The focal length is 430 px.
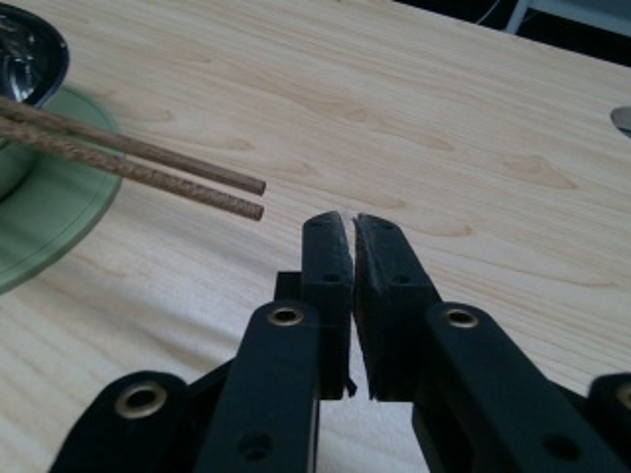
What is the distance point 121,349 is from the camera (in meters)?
0.148

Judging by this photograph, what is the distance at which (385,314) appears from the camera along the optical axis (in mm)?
78

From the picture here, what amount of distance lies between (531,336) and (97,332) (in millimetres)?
162

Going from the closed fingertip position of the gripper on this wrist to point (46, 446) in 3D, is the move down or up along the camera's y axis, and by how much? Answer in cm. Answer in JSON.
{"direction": "down", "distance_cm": 5.6}

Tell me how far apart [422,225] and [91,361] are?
14.5 centimetres

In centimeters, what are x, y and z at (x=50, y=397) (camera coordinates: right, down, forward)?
(-8.5, 5.1, 13.5)

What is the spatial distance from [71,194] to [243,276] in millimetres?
85

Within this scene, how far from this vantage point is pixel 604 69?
0.321m

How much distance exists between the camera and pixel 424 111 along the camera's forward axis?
261mm

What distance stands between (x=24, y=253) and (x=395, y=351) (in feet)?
0.503

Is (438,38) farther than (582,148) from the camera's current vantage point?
Yes

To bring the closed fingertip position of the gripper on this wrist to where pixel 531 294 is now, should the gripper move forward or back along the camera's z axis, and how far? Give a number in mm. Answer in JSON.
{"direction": "forward", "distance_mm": 67}

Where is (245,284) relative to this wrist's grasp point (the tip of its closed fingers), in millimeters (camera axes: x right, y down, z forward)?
(-36, 13, 57)

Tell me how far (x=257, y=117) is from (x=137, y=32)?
0.408 ft

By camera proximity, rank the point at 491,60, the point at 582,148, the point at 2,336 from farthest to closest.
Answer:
the point at 491,60, the point at 582,148, the point at 2,336

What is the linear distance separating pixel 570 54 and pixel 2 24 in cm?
37.2

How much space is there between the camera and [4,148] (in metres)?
0.156

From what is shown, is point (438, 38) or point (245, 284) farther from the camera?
point (438, 38)

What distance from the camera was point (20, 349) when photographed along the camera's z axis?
0.473 feet

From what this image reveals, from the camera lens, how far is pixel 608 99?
0.960 feet

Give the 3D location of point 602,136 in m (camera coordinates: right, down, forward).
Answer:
(0.176, -0.061, 0.262)

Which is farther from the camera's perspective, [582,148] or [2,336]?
[582,148]

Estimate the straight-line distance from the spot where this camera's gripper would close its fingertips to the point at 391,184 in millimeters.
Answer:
112

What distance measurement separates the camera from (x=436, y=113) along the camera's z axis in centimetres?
26.2

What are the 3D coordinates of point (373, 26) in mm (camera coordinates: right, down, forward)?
(45, -163, 331)

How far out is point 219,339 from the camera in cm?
15.4

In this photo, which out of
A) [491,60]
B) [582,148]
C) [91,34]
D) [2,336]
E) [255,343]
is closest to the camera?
[255,343]
